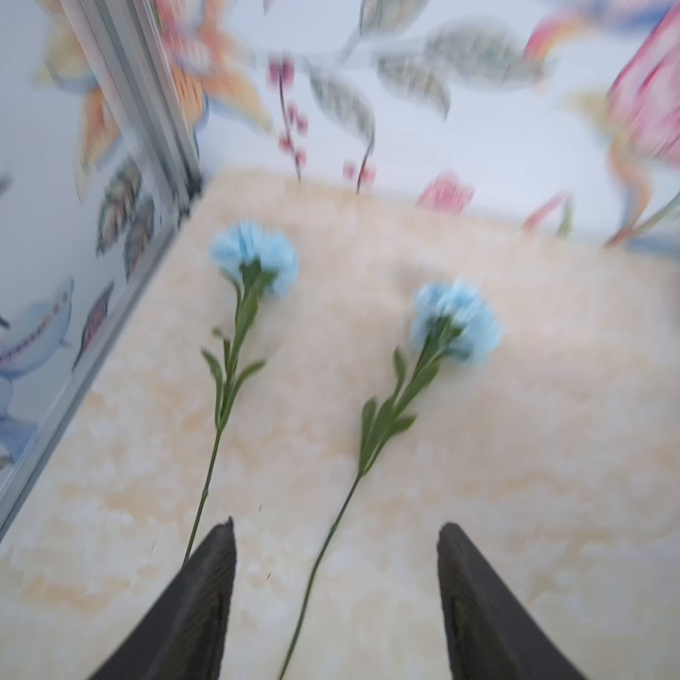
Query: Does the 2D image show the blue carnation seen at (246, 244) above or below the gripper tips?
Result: above
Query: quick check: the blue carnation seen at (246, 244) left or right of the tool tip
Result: left
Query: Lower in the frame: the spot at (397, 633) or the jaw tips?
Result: the spot at (397, 633)
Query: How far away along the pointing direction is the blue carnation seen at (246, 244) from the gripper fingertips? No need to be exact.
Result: 219 mm
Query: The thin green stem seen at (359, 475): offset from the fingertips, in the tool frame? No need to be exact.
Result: 15 mm to the right, 108 mm down and 125 mm forward
